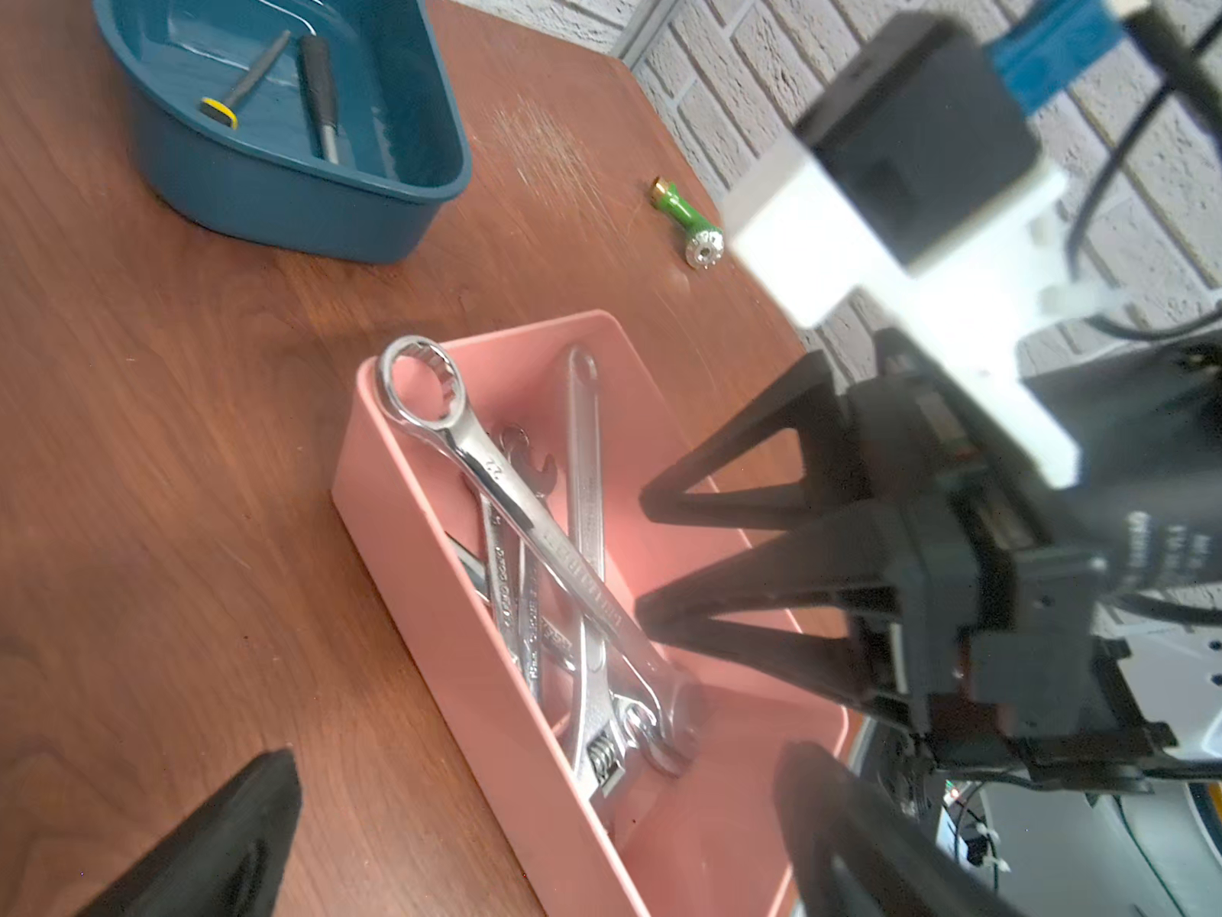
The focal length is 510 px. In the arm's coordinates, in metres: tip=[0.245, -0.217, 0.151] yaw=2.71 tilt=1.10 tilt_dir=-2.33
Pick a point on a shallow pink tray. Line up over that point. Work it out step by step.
Shallow pink tray: pixel (688, 851)
Going straight down, the gripper lands at: (351, 774)
Offset right in the picture ≈ 0.139 m
Offset up in the picture ≈ -0.027 m
Picture right, in the arm's axes = (cos(yaw), sin(yaw)) = (cos(2.71), sin(2.71)) = (-0.908, 0.418)
Picture up, in the arm's axes = (-sin(yaw), cos(yaw)) = (-0.418, -0.908)
Move = offset right * picture right + offset up * picture up = 0.139 * (-0.908, 0.418) + (-0.027) * (-0.418, -0.908) = (-0.115, 0.083) m
Target = tip + move = (0.245, -0.217) + (-0.115, 0.083) = (0.130, -0.134) m
Length of the move = sqrt((-0.115)^2 + 0.083^2) = 0.142 m
Already lined up (within 0.02 m)? 0.142 >= 0.02, so no
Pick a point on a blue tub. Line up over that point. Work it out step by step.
Blue tub: pixel (250, 179)
Going straight down, the gripper lands at: (351, 774)
Offset right in the picture ≈ -0.097 m
Offset up in the picture ≈ 0.215 m
Picture right, in the arm's axes = (cos(yaw), sin(yaw)) = (cos(2.71), sin(2.71)) = (-0.908, 0.418)
Picture up, in the arm's axes = (-sin(yaw), cos(yaw)) = (-0.418, -0.908)
Move = offset right * picture right + offset up * picture up = -0.097 * (-0.908, 0.418) + 0.215 * (-0.418, -0.908) = (-0.002, -0.236) m
Target = tip + move = (0.245, -0.217) + (-0.002, -0.236) = (0.243, -0.453) m
Length of the move = sqrt((-0.002)^2 + (-0.236)^2) = 0.236 m
Already lined up (within 0.02 m)? 0.236 >= 0.02, so no
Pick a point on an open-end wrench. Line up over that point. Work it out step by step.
Open-end wrench: pixel (459, 437)
Going straight down, the gripper lands at: (351, 774)
Offset right in the picture ≈ 0.003 m
Offset up in the picture ≈ 0.105 m
Picture right, in the arm's axes = (cos(yaw), sin(yaw)) = (cos(2.71), sin(2.71)) = (-0.908, 0.418)
Picture up, in the arm's axes = (-sin(yaw), cos(yaw)) = (-0.418, -0.908)
Move = offset right * picture right + offset up * picture up = 0.003 * (-0.908, 0.418) + 0.105 * (-0.418, -0.908) = (-0.047, -0.094) m
Target = tip + move = (0.245, -0.217) + (-0.047, -0.094) = (0.198, -0.311) m
Length of the move = sqrt((-0.047)^2 + (-0.094)^2) = 0.105 m
Already lined up (within 0.02 m)? 0.105 >= 0.02, so no
